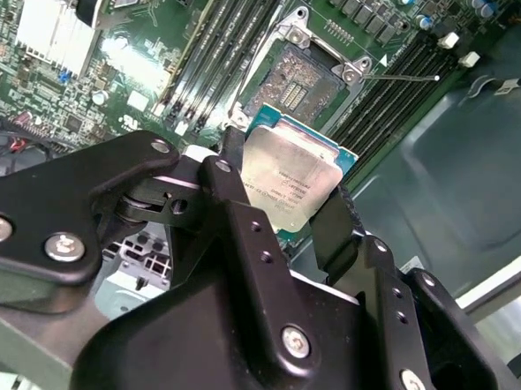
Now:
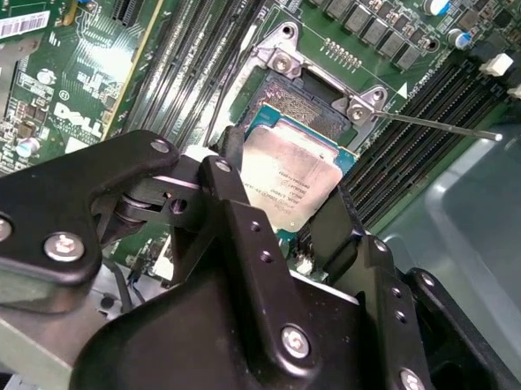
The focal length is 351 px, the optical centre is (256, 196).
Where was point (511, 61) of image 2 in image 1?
[458, 37]
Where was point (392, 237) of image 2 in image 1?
[375, 178]
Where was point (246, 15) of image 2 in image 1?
[272, 0]
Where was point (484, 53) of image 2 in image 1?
[439, 31]
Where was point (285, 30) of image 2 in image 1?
[299, 12]
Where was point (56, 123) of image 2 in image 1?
[123, 79]
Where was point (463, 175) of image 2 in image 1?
[428, 127]
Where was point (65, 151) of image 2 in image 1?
[128, 102]
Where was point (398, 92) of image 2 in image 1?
[380, 61]
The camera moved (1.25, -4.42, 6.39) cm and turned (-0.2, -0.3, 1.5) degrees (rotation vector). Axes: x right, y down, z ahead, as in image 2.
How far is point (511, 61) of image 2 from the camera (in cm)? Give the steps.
In image 1: (458, 37)
Lens distortion: small
Corrected for the turn = (458, 37) rotated by (0.2, 0.3, -1.5) degrees = (457, 30)
Disparity in x = 457 - 511 = -54 px
Pixels from centre = 457 - 256 = 201 px
Depth = (focal length * move right - pixels from centre * move ahead) / disparity = (351 * 1.25 - 201 * 6.39) / (-54) = (438.75 - 1284.39) / (-54) = -845.64 / (-54) = 15.7 cm
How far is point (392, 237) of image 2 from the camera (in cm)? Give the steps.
In image 1: (375, 178)
Lens distortion: small
Corrected for the turn = (375, 178) rotated by (0.2, 0.3, -1.5) degrees = (377, 174)
Disparity in y = 174 - 237 = -63 px
Pixels from centre = 174 - 196 = -22 px
Depth = (focal length * move down - pixels from centre * move ahead) / disparity = (351 * (-4.42) - (-22) * 6.39) / (-63) = (-1551.42 - (-140.58)) / (-63) = -1410.84 / (-63) = 22.4 cm
